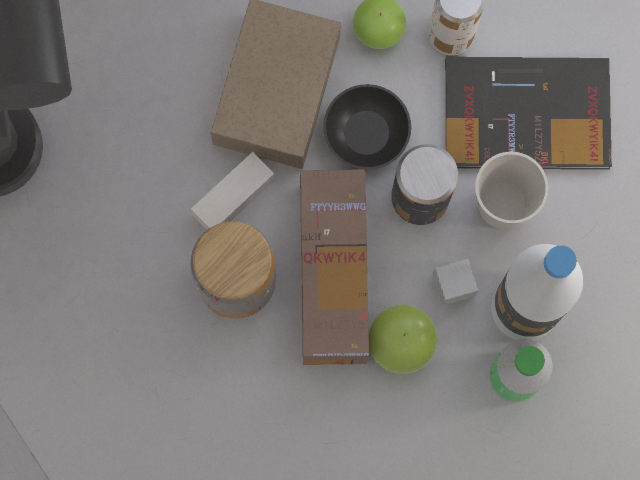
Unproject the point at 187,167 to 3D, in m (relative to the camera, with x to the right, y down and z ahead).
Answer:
(-0.150, -0.082, 2.189)

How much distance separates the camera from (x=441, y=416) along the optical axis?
7.020 feet

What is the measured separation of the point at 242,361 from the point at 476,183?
0.327 metres

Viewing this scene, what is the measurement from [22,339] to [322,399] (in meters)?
0.340

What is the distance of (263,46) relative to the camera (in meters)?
2.155

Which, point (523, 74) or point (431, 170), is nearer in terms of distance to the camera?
point (431, 170)

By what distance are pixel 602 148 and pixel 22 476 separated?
1.065 metres

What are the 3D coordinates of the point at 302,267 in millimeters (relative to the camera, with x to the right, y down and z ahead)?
(-19, 30, 2097)

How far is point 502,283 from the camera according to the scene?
205.5 cm

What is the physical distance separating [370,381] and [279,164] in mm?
267

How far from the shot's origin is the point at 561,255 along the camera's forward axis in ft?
6.131

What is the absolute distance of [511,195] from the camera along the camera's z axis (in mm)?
2183

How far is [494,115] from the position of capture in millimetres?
2191

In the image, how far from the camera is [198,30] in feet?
7.281

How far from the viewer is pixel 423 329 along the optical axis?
6.866 ft

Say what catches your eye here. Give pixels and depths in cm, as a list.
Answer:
- can [454, 25]: 210.0 cm
- bottle [537, 291]: 194.2 cm
